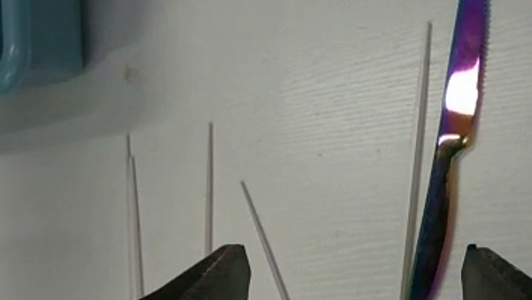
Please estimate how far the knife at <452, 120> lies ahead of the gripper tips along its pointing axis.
15.5 cm ahead.
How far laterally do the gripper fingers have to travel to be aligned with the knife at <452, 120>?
Best guess: 5.4 cm right.
